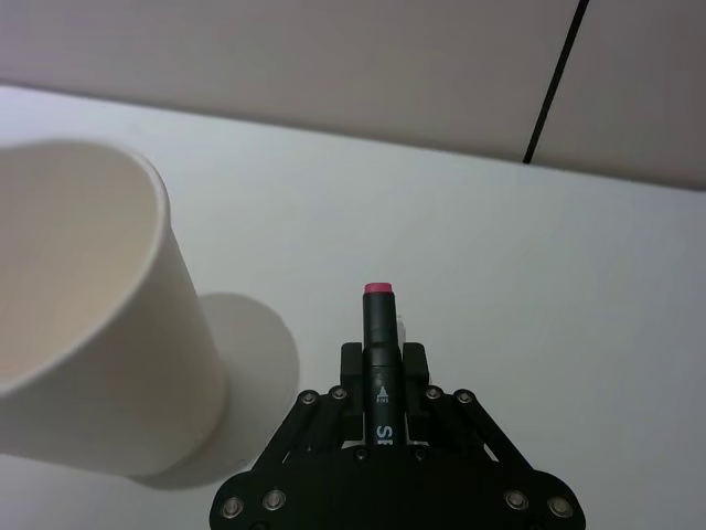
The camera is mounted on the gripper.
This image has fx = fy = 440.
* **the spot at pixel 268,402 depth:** 20.3 cm.
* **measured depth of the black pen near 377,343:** 15.9 cm.
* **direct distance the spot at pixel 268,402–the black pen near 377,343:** 7.4 cm.
